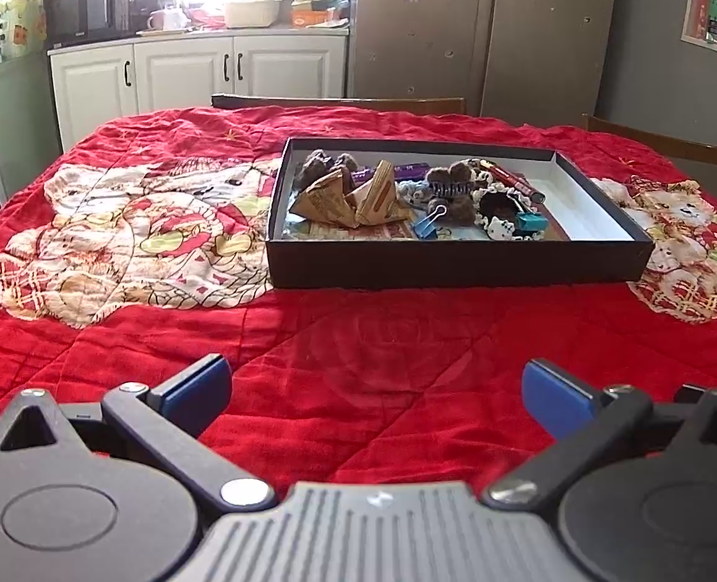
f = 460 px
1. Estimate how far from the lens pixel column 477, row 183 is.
17.1 inches
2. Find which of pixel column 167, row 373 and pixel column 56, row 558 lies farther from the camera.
pixel column 167, row 373
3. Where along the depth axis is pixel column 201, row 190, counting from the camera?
17.9 inches
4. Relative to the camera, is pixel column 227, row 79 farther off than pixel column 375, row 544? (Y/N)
Y
